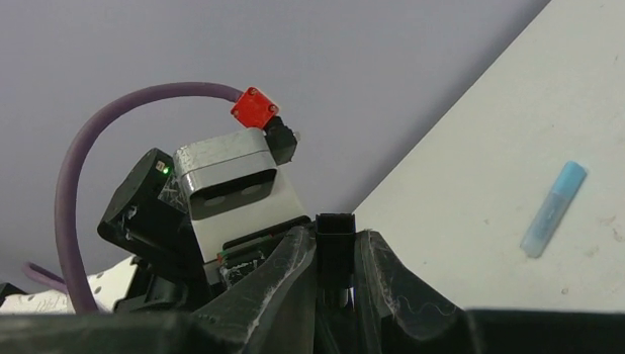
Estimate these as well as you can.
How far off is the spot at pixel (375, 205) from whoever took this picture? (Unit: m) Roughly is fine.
about 0.72 m
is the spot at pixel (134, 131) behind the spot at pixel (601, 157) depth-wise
yes
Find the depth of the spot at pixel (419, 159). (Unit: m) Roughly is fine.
about 0.71 m
